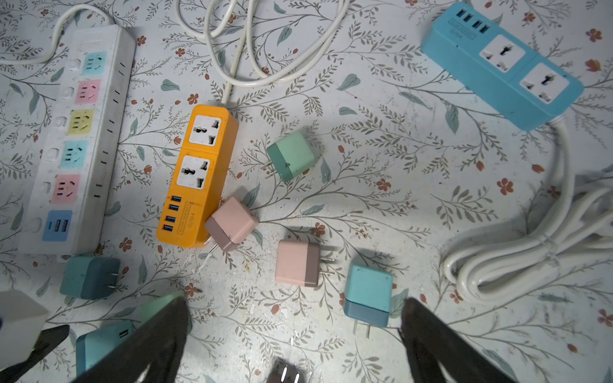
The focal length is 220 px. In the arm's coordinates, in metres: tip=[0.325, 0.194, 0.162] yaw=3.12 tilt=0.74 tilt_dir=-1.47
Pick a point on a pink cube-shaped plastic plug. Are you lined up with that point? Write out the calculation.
Pink cube-shaped plastic plug: pixel (298, 266)
Going straight down, the gripper lands at: (311, 277)
Error right in the image ~ -0.013 m
Error up in the image ~ 0.010 m
Image right, in the arm's axes = (cos(yaw), sin(yaw)) = (cos(3.12), sin(3.12)) = (-1.000, 0.022)
Image up, in the arm's axes = (-sin(yaw), cos(yaw)) = (-0.022, -1.000)
Move = error right * image right + error up * image up = -0.013 * (-1.000, 0.022) + 0.010 * (-0.022, -1.000) = (0.013, -0.010) m
New position = tip + move = (0.325, 0.194) + (0.013, -0.010) = (0.338, 0.184) m
Distance to move = sqrt(0.013**2 + (-0.010)**2) = 0.016 m
Lined up (within 0.02 m)? 0.016 < 0.02, so yes
